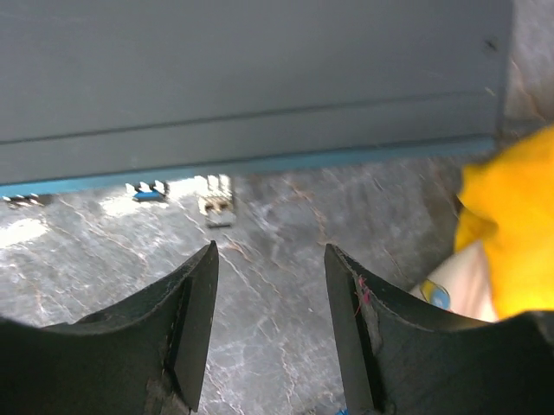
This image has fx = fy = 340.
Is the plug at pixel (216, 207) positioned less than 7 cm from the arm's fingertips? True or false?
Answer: true
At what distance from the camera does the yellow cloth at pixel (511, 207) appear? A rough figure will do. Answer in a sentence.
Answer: The yellow cloth at pixel (511, 207) appears at a camera distance of 13 cm.
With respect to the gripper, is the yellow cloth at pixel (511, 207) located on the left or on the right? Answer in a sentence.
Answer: With respect to the fingers, the yellow cloth at pixel (511, 207) is located on the right.
